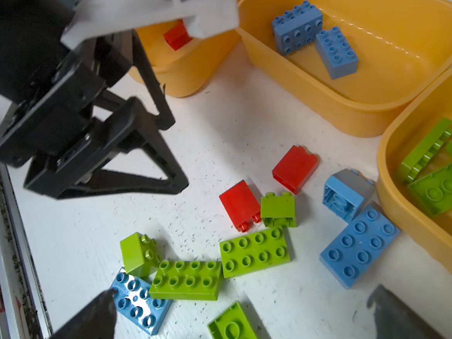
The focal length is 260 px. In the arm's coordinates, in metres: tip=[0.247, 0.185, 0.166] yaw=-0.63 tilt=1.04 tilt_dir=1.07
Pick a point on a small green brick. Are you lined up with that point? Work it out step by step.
Small green brick: pixel (184, 279)
Where the gripper would land if lowered straight down: (280, 317)
Gap right in the picture: about -0.085 m
Gap up in the picture: about 0.028 m
Picture right, in the arm's axes = (cos(yaw), sin(yaw)) = (cos(-0.63), sin(-0.63)) = (0.808, -0.589)
Picture up, in the arm's axes = (-sin(yaw), cos(yaw)) = (0.589, 0.808)
Move = gap right * picture right + gap up * picture up = -0.085 * (0.808, -0.589) + 0.028 * (0.589, 0.808) = (-0.052, 0.073) m
New position = tip + move = (0.247, 0.185) + (-0.052, 0.073) = (0.195, 0.258) m
Distance to move = sqrt((-0.052)^2 + 0.073^2) = 0.090 m
Lined up (within 0.02 m)? 0.090 >= 0.02, so no
